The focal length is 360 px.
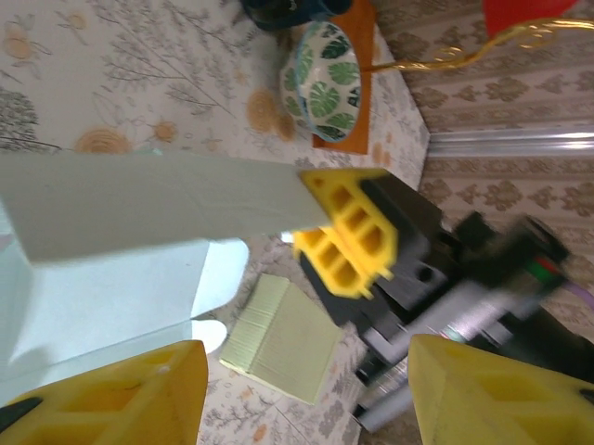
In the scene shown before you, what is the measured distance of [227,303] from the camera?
1.218 feet

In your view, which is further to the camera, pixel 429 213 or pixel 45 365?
pixel 45 365

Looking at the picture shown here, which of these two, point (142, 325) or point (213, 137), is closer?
point (142, 325)

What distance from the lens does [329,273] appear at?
0.15m

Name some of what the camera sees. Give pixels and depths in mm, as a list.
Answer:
- orange board (364, 24): 498 mm

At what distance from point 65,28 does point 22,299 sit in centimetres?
17.7

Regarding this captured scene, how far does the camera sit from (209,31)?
1.049 feet

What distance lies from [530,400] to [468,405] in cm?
1.2

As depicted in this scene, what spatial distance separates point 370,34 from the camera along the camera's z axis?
0.52 m

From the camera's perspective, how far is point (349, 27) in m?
0.47

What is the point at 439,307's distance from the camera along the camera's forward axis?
0.12 metres

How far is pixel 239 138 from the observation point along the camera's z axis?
1.187 ft

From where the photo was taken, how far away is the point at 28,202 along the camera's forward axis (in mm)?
70

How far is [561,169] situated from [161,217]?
0.82 meters

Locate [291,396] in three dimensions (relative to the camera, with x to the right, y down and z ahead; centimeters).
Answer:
(-0.9, 19.6, 40.7)

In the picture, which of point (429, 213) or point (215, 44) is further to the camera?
point (215, 44)

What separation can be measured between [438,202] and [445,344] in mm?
781

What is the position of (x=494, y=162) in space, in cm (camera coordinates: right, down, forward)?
(41.8, -13.0, 77.3)
